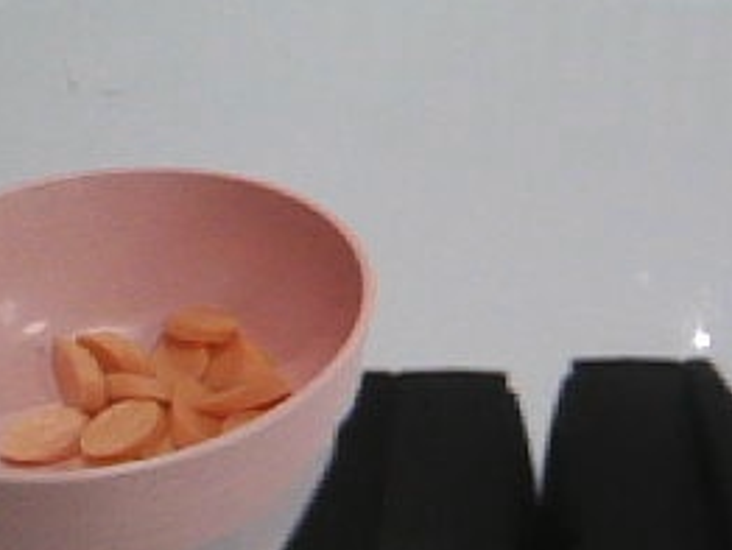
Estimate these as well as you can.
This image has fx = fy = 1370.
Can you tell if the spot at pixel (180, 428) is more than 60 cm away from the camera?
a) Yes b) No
b
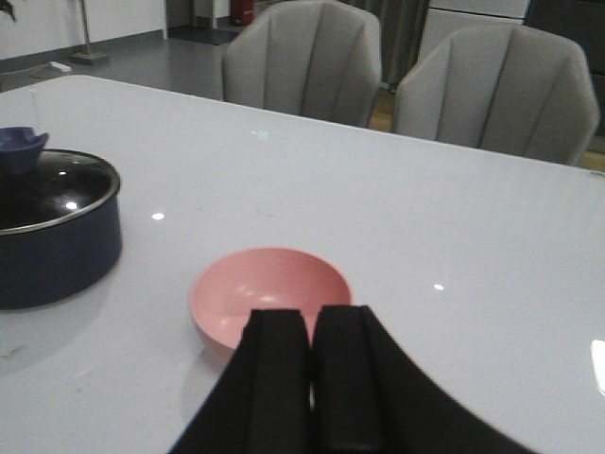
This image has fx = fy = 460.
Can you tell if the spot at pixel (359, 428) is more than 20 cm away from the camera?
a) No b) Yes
a
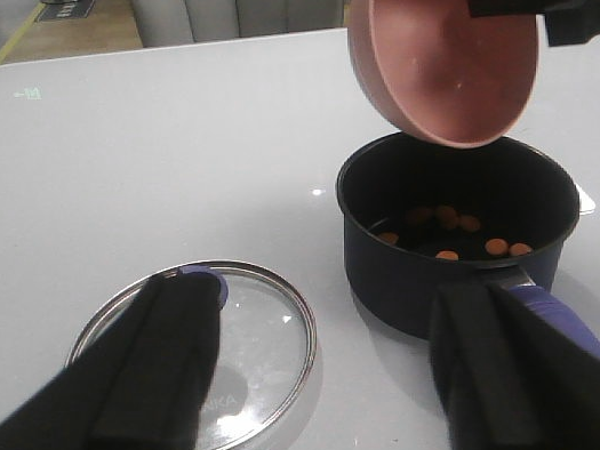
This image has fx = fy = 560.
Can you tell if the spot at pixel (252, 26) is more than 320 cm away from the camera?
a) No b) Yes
a
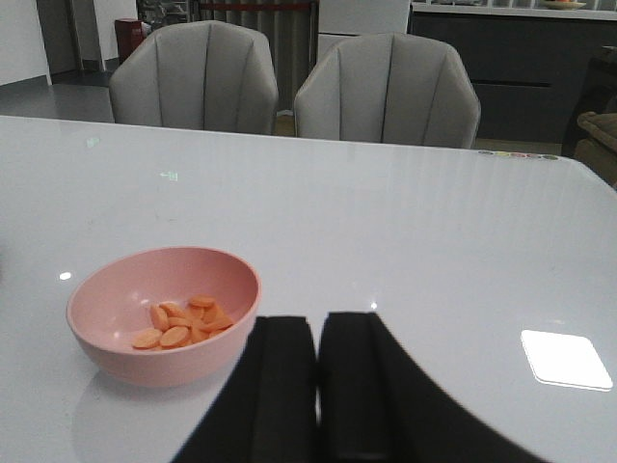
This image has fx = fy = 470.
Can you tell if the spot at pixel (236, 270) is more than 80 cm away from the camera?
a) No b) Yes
a
